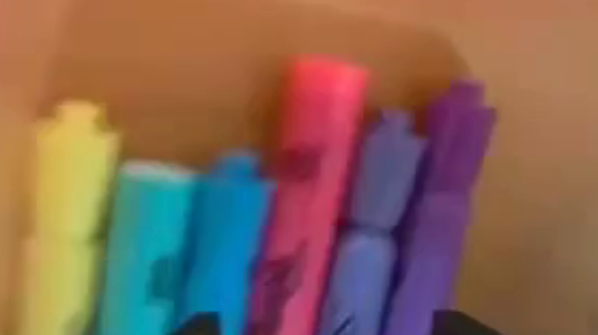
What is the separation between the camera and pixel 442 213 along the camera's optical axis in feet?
0.58

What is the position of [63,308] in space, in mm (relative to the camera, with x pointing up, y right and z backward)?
(-32, -54, -155)

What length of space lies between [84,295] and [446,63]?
109mm

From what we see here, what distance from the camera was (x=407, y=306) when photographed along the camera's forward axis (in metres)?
0.18

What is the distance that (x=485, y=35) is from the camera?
7.49 inches

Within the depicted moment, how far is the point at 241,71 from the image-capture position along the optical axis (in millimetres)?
173

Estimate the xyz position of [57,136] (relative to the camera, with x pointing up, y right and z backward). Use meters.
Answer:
(0.007, -0.052, -0.151)

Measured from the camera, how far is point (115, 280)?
15.6 cm

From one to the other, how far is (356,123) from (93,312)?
7.5 cm

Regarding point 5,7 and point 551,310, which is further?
point 551,310

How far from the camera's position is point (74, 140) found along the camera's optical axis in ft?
0.49

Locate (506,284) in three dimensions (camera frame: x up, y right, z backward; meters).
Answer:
(-0.035, 0.061, -0.207)

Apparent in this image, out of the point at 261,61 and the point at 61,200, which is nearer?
the point at 61,200

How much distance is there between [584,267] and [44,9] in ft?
0.55

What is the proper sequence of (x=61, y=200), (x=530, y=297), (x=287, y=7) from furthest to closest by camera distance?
1. (x=530, y=297)
2. (x=287, y=7)
3. (x=61, y=200)

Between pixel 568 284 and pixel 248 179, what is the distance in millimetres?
110

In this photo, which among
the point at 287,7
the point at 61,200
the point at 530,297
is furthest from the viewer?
the point at 530,297

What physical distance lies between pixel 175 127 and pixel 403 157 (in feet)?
0.18

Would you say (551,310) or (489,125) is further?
(551,310)

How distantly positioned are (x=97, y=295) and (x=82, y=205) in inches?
0.86

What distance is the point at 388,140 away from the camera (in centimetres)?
16.8

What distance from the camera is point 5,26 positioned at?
15.5 centimetres

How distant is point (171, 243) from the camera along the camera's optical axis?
0.517ft
